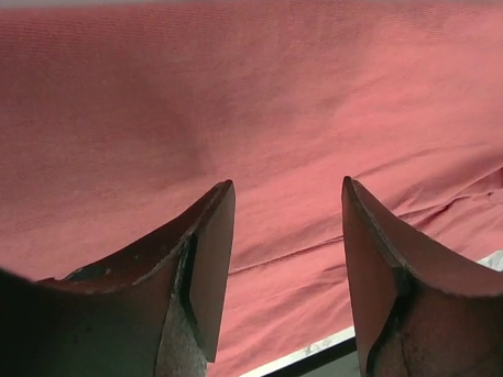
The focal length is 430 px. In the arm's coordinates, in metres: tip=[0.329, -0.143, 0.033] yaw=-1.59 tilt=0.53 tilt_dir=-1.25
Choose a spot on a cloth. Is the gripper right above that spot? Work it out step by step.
Cloth: pixel (87, 121)
Where the gripper would land: (258, 149)
Error right in the picture ≈ -0.052 m
Error up in the picture ≈ 0.037 m
Picture right, in the arm's axes = (cos(yaw), sin(yaw)) = (cos(-1.59), sin(-1.59)) = (-0.019, -1.000)
Picture up, in the arm's axes = (-sin(yaw), cos(yaw)) = (1.000, -0.019)
Move = error right * picture right + error up * picture up = -0.052 * (-0.019, -1.000) + 0.037 * (1.000, -0.019) = (0.038, 0.051) m
New position = tip + move = (0.329, -0.143) + (0.038, 0.051) = (0.367, -0.092) m
Length of the move = sqrt(0.038^2 + 0.051^2) = 0.064 m
Lined up (within 0.02 m)? 0.064 >= 0.02, so no
